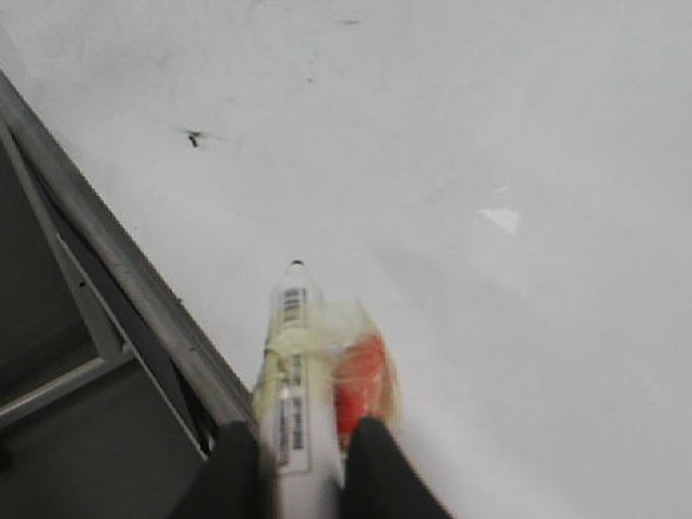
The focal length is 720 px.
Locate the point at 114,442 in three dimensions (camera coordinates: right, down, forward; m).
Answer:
(-0.409, 0.324, 1.262)

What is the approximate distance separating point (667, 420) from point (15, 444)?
1292 mm

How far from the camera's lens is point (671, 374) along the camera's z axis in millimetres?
200

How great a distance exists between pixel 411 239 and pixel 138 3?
0.222 metres

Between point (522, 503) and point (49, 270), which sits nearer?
point (522, 503)

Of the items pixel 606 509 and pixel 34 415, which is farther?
pixel 34 415

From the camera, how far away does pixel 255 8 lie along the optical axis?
326mm

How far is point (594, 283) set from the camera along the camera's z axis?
21.6 cm

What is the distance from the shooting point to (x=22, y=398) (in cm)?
125.2

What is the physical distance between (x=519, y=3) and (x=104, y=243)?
22.8cm

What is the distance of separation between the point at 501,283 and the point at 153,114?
207 millimetres

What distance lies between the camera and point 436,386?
0.241 m

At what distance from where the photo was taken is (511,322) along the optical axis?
0.751ft

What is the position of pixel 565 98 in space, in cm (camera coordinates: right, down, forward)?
(6.8, -5.0, 23.2)

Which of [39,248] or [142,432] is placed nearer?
[39,248]

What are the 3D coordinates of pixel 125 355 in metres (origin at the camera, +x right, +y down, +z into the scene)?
(-0.402, 0.174, 1.300)

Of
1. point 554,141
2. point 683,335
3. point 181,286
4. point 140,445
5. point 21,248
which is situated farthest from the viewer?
point 140,445

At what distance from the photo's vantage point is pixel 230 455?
97mm

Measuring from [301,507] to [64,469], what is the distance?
1.278 m

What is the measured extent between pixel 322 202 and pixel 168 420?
109.6 cm

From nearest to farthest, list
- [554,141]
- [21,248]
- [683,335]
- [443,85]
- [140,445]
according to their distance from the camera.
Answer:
1. [683,335]
2. [554,141]
3. [443,85]
4. [21,248]
5. [140,445]

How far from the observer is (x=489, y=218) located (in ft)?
0.786

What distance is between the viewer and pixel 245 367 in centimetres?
29.6
